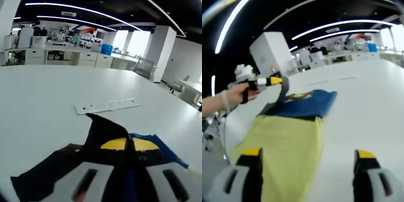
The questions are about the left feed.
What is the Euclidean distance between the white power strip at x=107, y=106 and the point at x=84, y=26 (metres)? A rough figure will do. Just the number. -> 6.9
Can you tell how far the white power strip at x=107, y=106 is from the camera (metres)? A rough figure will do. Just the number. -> 0.4
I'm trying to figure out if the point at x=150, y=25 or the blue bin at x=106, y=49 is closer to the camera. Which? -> blue bin at x=106, y=49
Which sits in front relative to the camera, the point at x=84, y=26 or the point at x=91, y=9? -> point at x=91, y=9
